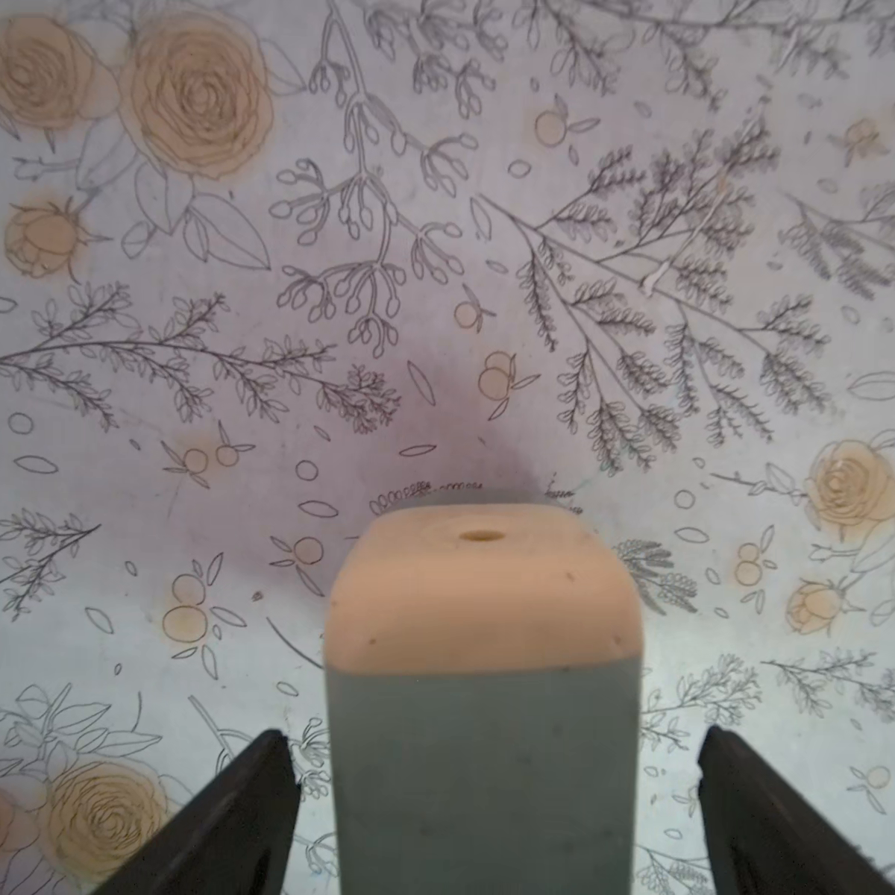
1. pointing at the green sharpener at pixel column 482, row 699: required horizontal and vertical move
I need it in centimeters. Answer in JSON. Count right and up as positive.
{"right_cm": -0.3, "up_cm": 2.3}
